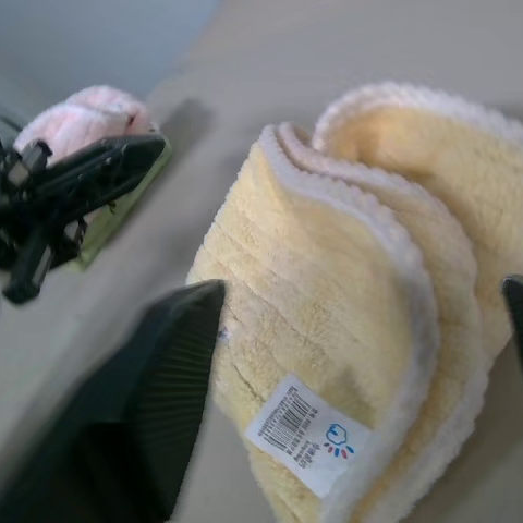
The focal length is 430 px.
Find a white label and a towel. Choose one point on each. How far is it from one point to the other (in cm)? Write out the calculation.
White label: pixel (315, 440), depth ≈ 13.1 cm
Towel: pixel (417, 190), depth ≈ 13.1 cm
Difference across the image ≈ 8.3 cm
Depth difference = 13.1 - 13.1 = 0.0 cm
Distance = sqrt(difference across the image^2 + depth difference^2) = sqrt(8.3^2 + 0.0^2) = 8.3 cm
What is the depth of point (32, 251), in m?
0.212
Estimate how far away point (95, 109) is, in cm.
39.8
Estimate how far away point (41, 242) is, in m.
0.219
